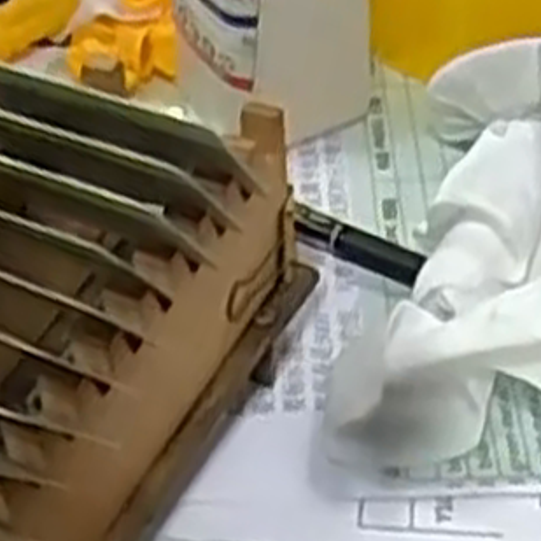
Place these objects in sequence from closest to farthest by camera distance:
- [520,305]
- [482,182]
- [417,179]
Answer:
1. [520,305]
2. [482,182]
3. [417,179]

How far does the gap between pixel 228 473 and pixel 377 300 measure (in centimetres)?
7.4

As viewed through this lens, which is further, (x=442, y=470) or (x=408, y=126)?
(x=408, y=126)

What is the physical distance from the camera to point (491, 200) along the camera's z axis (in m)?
0.389

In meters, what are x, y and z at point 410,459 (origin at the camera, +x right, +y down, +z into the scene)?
(0.037, 0.050, 0.358)

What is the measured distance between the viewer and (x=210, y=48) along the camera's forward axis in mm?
419

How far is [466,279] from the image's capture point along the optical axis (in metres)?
0.380

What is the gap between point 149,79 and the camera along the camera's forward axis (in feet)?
1.553

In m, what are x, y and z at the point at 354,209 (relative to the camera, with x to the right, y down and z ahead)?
(0.027, -0.020, 0.427)

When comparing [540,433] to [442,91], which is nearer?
[540,433]

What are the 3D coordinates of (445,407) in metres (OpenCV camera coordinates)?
(0.047, 0.037, 0.364)

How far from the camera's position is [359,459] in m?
0.358

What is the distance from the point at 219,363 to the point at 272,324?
0.023 meters

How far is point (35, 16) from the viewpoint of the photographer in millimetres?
479

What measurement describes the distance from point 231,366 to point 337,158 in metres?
0.109

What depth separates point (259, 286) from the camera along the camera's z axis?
36.6 centimetres

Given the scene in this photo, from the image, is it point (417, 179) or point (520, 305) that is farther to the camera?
point (417, 179)

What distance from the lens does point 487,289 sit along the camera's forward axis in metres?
0.381

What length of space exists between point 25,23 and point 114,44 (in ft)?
0.118

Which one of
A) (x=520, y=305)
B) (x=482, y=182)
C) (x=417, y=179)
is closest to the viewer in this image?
(x=520, y=305)

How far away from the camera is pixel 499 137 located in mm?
407

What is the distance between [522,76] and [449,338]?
102mm

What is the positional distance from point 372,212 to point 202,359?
105mm
